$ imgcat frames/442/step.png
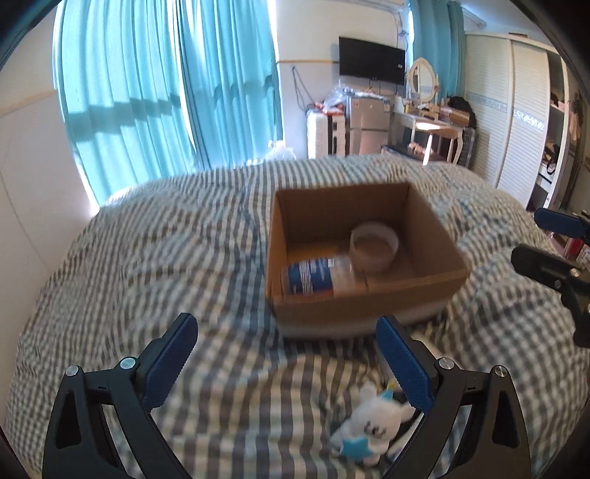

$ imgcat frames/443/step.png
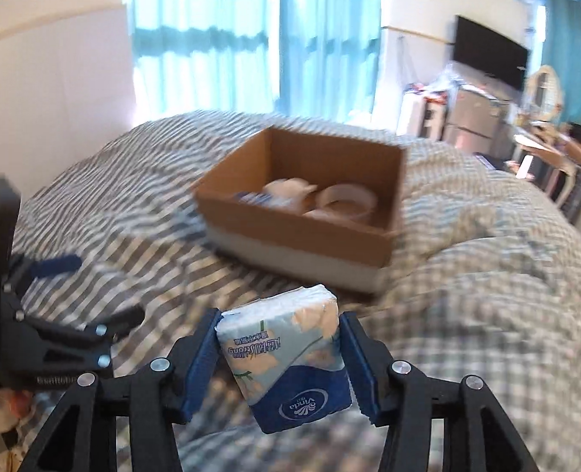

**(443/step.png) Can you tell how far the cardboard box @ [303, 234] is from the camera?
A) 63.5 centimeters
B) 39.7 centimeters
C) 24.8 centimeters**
C

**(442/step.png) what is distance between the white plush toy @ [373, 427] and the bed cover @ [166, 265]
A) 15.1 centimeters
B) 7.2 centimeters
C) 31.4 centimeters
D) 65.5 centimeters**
C

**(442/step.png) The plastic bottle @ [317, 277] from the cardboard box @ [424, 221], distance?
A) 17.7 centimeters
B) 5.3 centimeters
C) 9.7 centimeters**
A

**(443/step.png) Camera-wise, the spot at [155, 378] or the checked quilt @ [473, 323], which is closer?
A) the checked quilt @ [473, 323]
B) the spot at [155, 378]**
B

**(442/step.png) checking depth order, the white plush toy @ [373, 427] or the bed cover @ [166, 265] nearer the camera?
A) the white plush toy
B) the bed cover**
A

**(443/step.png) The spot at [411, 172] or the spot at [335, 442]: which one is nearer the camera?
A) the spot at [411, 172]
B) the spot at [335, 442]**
B

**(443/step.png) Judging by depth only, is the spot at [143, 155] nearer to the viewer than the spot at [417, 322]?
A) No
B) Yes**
A

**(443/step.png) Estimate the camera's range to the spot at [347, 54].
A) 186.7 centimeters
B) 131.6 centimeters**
A

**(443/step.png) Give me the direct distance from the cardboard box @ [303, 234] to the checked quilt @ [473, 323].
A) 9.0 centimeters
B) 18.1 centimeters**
B

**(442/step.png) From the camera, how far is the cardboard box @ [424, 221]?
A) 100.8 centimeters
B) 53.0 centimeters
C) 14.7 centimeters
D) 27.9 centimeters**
D

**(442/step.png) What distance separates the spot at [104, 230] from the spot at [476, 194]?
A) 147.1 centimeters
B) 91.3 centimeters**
B

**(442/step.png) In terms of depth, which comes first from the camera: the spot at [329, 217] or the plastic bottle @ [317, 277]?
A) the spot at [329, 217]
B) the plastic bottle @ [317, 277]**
B

